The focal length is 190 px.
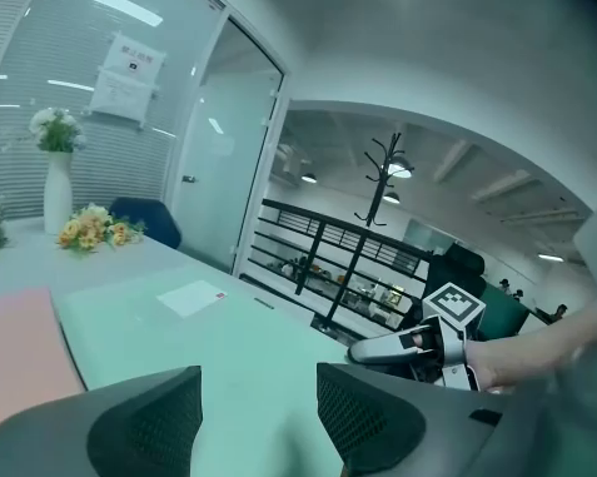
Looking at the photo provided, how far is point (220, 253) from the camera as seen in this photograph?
80.43 inches

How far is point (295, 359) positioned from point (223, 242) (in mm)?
2028

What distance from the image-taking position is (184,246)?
82.11 inches

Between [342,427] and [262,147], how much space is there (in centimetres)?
214.7

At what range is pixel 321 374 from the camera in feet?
0.270

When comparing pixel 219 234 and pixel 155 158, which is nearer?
pixel 155 158

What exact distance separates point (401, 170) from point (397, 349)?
3.365 metres

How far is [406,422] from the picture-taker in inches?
1.44

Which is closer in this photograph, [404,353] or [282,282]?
[404,353]

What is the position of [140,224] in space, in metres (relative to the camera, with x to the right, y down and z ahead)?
(-0.442, -0.058, 0.432)

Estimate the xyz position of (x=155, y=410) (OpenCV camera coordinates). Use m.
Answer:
(-0.045, 0.055, 0.035)

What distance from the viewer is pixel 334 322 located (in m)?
1.719

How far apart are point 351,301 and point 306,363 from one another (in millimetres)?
1848

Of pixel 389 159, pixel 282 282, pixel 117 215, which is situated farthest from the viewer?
pixel 282 282

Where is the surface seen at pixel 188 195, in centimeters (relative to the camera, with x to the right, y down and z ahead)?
(-126.9, -54.8, 201.3)

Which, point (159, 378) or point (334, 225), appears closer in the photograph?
point (159, 378)

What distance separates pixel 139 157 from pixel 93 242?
0.900m

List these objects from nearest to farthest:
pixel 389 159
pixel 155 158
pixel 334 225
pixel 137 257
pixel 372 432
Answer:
pixel 372 432, pixel 137 257, pixel 155 158, pixel 389 159, pixel 334 225

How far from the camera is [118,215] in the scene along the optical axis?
2.226 feet

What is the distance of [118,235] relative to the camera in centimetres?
36.4

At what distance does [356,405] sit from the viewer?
56mm

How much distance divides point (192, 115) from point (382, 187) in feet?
5.010

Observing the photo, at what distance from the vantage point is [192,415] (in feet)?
0.173
